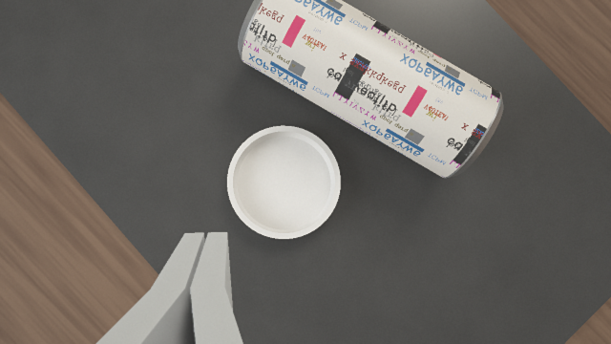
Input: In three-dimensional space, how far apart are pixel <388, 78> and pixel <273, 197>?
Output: about 93 mm
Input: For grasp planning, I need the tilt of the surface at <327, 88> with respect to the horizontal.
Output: about 54 degrees
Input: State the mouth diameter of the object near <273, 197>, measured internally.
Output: about 57 mm
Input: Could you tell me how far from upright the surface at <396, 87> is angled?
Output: about 75 degrees
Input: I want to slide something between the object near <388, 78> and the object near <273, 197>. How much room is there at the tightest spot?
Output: about 16 mm
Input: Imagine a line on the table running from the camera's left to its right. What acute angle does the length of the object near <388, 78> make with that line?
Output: about 30 degrees
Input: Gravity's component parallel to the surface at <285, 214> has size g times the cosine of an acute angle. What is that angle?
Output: about 90 degrees
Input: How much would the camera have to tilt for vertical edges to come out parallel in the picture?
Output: about 84 degrees
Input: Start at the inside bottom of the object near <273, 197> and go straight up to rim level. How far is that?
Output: about 7 mm
